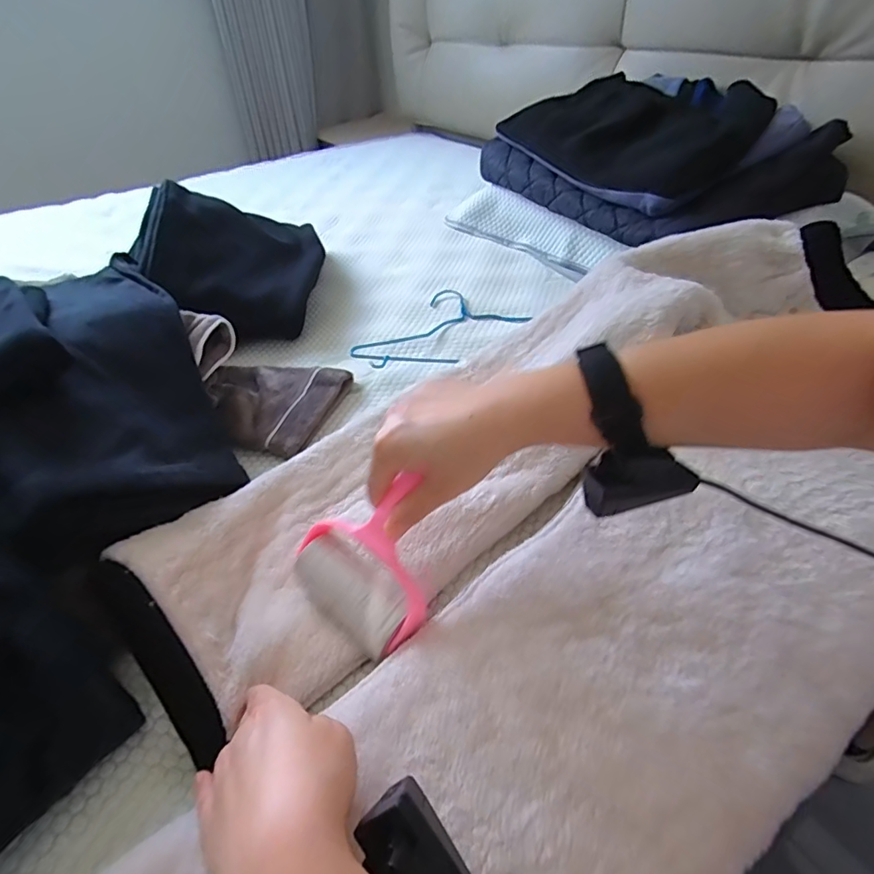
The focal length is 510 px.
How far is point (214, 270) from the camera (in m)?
0.82
